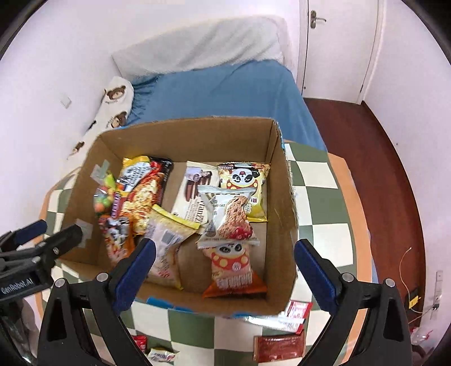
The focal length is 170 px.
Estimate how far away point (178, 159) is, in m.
0.354
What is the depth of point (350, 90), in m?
1.385
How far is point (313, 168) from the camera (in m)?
0.336
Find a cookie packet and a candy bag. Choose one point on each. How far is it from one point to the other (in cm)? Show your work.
Cookie packet: pixel (227, 206), depth ≈ 24.4 cm
Candy bag: pixel (234, 276), depth ≈ 22.1 cm
Difference across the image ≈ 9.8 cm
Depth difference = 24.4 − 22.1 = 2.3 cm
Total distance = √(difference across the image² + depth difference²) = √(9.8² + 2.3²) = 10.1 cm
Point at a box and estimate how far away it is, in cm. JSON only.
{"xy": [212, 139], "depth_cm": 29.3}
